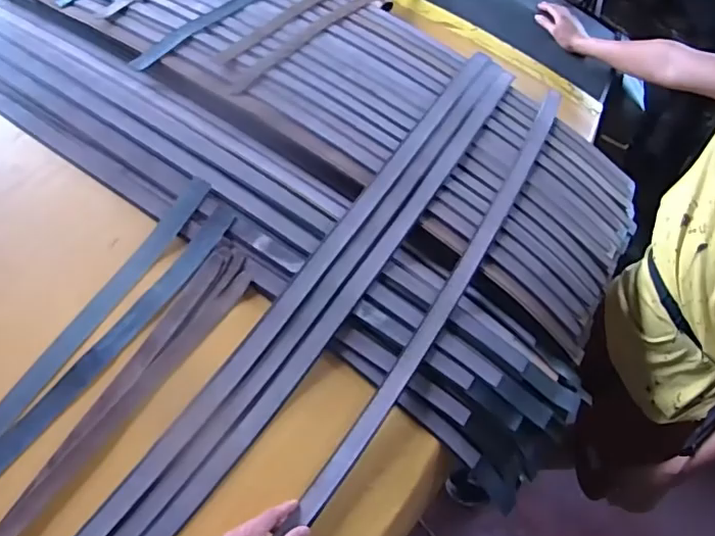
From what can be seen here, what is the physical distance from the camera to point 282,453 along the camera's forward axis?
68.3 centimetres

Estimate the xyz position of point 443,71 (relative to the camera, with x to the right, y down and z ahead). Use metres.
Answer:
(0.159, -0.330, 1.034)

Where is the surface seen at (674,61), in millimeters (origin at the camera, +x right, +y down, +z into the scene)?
(575, -357, 963)

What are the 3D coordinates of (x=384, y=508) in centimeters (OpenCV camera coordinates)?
(3.9, 26.7, 67.4)

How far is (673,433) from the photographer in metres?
0.91

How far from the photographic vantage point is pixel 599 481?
3.475 ft

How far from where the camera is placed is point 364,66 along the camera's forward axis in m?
0.99

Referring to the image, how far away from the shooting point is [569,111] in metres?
1.16

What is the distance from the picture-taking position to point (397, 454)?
718 millimetres

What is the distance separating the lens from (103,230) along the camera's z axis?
0.78 m

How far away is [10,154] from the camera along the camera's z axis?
0.81m

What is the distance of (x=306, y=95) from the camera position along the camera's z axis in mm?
942
